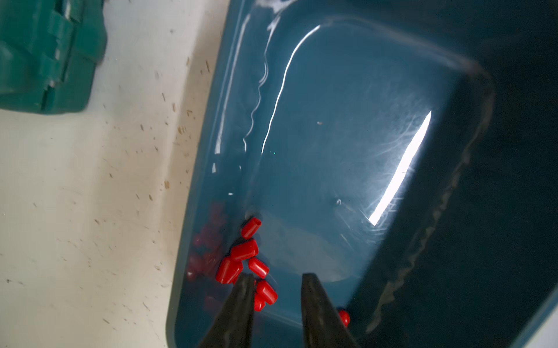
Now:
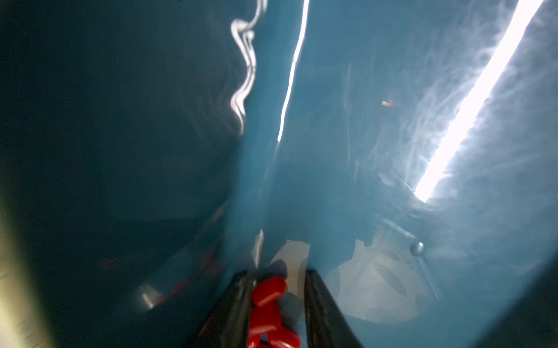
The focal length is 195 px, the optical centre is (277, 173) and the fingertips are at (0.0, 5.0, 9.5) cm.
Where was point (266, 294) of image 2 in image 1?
[249, 228]
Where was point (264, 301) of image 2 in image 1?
[247, 233]
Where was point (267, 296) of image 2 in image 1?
[249, 229]
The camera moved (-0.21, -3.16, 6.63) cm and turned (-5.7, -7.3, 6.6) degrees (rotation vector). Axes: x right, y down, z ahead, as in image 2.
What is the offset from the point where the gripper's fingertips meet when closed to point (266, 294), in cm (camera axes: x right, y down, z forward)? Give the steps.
Same point in image 1: (249, 228)
Lens distortion: small
Without the rotation = (249, 228) rotated by (5.7, 7.3, -6.6) degrees = (280, 209)
Disparity in y = 209 - 294 = -85 px
Pixels from centre = 209 - 173 = 36 px
Depth = (focal length · move down - pixels from centre · move ahead) / disparity = (195 · (-3.16) - 36 · 6.63) / (-85) = (-616.2 - 238.68) / (-85) = -854.88 / (-85) = 10.1 cm
Right of the camera ≈ -0.5 cm
Down from the camera ≈ 5.9 cm
Offset = (right, down, depth) - fingertips = (-0.5, 5.9, 10.1) - (0.0, 5.0, 9.5) = (-0.5, 0.9, 0.6) cm
Between the fingers? maybe
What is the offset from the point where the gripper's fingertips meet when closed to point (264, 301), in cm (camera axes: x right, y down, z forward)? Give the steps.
Same point in image 1: (247, 233)
Lens distortion: small
Without the rotation = (247, 233) rotated by (5.7, 7.3, -6.6) degrees = (278, 213)
Disparity in y = 213 - 301 = -88 px
Pixels from centre = 213 - 173 = 40 px
Depth = (focal length · move down - pixels from centre · move ahead) / disparity = (195 · (-3.16) - 40 · 6.63) / (-88) = (-616.2 - 265.2) / (-88) = -881.4 / (-88) = 10.0 cm
Right of the camera ≈ -0.7 cm
Down from the camera ≈ 6.2 cm
Offset = (right, down, depth) - fingertips = (-0.7, 6.2, 10.0) - (0.0, 5.0, 9.5) = (-0.7, 1.2, 0.5) cm
Between the fingers? maybe
